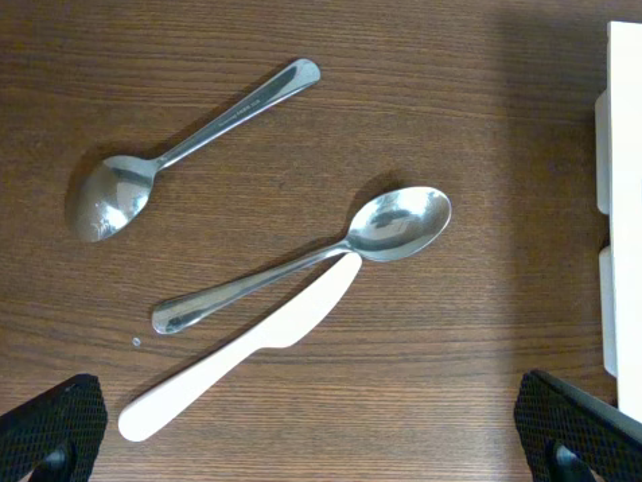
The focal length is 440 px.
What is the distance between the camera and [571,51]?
0.305 meters

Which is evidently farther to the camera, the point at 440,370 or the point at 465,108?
the point at 465,108

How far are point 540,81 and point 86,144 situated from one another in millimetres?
306

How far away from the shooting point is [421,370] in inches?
10.79

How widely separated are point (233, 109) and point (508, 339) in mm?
231

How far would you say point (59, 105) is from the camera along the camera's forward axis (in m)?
0.279

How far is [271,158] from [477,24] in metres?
0.171

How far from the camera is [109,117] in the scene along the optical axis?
280mm

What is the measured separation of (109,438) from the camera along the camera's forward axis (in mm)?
259

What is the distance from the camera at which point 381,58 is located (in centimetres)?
29.6

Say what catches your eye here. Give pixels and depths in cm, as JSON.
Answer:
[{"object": "white plastic knife", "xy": [205, 373], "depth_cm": 26.4}]

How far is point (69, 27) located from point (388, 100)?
0.218 meters

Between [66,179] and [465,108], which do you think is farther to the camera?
[465,108]

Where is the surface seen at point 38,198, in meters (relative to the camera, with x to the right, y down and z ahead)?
(-0.179, -0.027, 0.272)

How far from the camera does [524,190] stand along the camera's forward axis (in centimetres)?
29.1

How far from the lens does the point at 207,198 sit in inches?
10.96

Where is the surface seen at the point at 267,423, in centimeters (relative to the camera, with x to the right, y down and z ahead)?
(-3.3, 11.1, 26.5)
